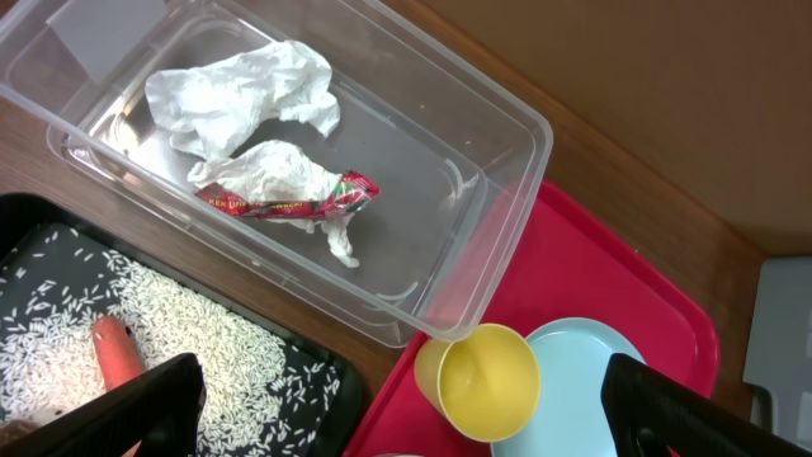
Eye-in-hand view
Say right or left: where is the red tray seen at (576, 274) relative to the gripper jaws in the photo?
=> Right.
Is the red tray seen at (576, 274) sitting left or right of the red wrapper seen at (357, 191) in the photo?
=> Right.
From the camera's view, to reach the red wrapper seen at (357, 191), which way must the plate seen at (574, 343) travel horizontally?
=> Left.
